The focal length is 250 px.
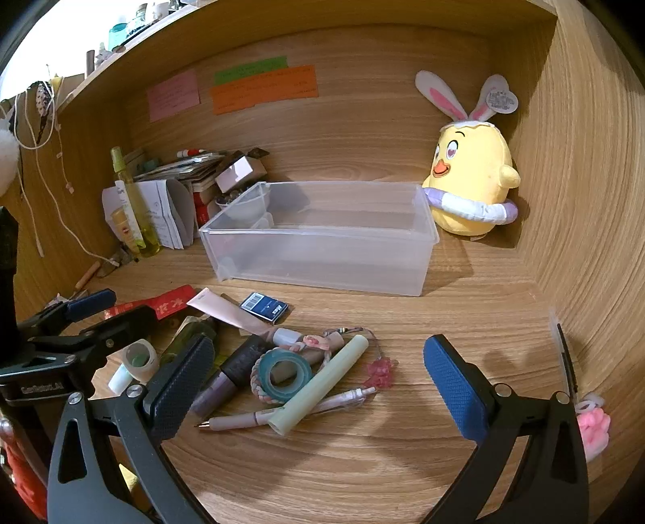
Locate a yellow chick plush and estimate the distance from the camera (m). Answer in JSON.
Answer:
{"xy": [472, 185], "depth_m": 0.259}

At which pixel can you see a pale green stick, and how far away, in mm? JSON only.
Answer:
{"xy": [323, 386], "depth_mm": 166}

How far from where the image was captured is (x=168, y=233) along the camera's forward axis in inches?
14.94

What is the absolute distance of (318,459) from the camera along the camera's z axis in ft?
0.44

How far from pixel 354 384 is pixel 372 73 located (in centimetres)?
44.3

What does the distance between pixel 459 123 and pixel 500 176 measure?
4.39 inches

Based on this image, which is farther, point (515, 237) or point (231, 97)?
point (231, 97)

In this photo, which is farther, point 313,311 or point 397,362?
point 313,311

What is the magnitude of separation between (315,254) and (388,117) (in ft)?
0.97

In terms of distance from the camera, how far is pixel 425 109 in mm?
334

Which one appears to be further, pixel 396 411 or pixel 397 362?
pixel 397 362

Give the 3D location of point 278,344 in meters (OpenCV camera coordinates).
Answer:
(-0.033, 0.064, 0.203)

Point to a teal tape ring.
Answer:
(282, 372)

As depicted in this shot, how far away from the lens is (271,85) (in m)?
0.35

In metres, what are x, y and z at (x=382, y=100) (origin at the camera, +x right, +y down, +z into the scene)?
(0.110, -0.284, 0.343)

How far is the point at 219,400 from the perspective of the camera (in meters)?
0.17

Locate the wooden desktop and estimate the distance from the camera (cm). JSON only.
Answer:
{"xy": [363, 464], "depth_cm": 12.9}

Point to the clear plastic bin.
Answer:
[323,258]

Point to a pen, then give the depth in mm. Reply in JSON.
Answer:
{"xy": [244, 421], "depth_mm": 154}

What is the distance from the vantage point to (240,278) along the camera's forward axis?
1.007ft

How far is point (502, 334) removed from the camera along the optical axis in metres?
0.19

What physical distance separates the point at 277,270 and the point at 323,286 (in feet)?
0.18

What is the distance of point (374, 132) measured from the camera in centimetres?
38.1
